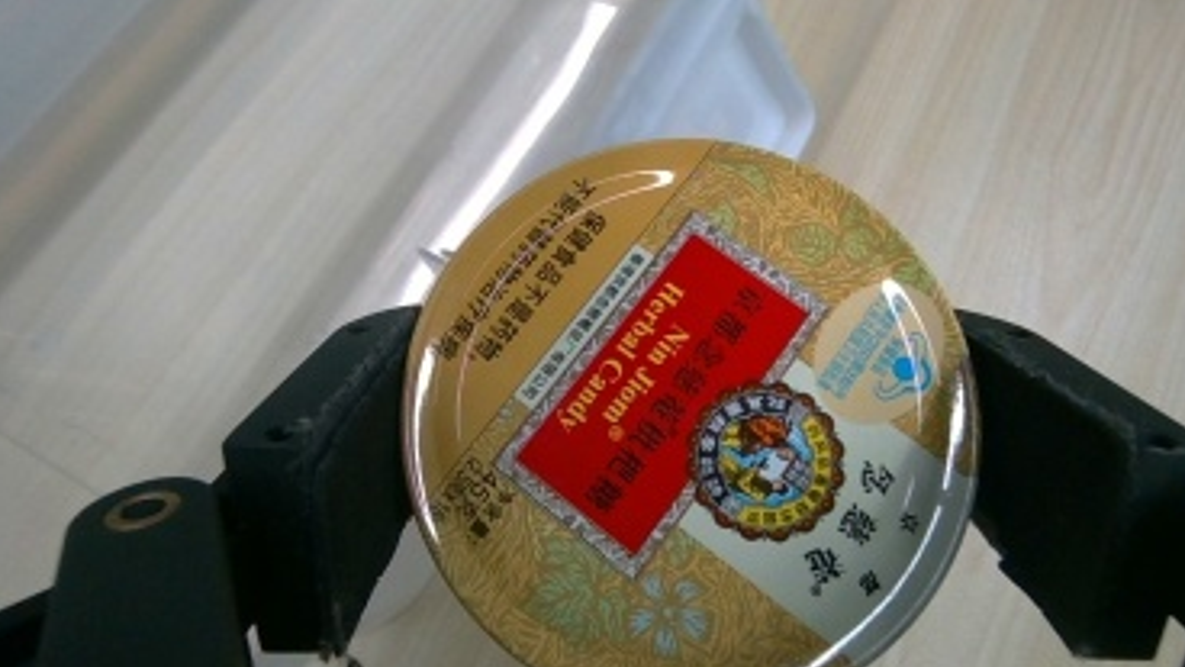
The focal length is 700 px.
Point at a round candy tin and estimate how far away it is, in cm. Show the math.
Pixel: (693, 407)
Endpoints: (407, 415), (974, 415)
Size in pixels = 974 - 407 = 567 px
True size ~ 6.4 cm
Depth = focal length * true size / size in pixels = 700 * 6.4 / 567 = 7.9 cm
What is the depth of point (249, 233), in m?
0.238
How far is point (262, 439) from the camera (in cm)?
6.5
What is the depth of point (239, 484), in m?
0.065
